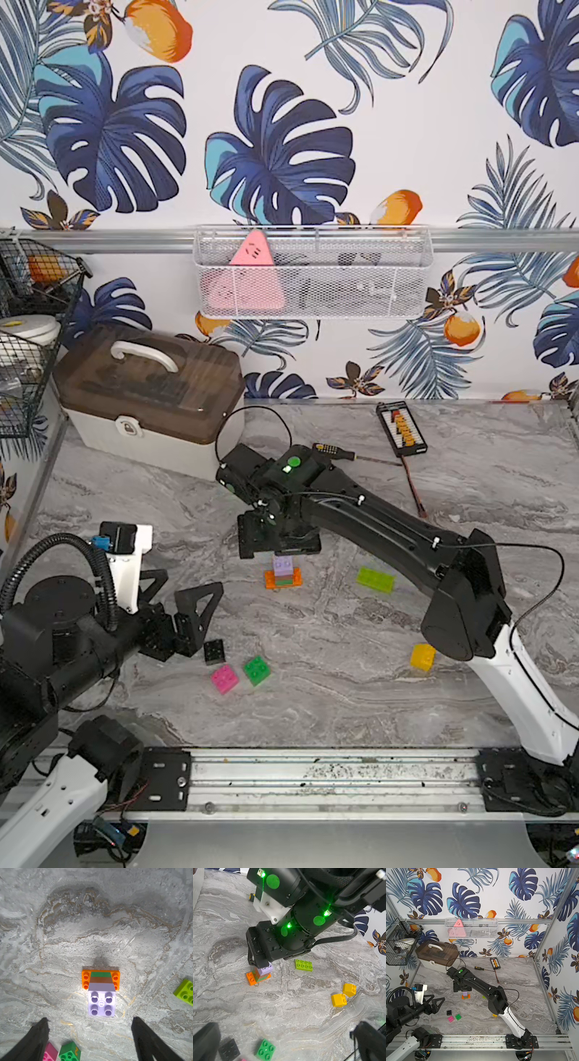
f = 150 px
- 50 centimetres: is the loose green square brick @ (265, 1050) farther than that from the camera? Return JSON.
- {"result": false}
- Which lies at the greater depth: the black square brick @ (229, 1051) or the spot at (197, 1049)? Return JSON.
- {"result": "black square brick @ (229, 1051)"}
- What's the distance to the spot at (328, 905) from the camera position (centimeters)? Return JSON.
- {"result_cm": 17.8}
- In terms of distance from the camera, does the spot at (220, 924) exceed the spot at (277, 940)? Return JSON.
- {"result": true}
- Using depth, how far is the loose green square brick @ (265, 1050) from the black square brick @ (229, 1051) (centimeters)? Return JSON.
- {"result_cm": 7.4}
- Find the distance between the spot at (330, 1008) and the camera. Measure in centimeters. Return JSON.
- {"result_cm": 47.2}
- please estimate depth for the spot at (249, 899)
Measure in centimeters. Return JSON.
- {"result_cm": 54.1}
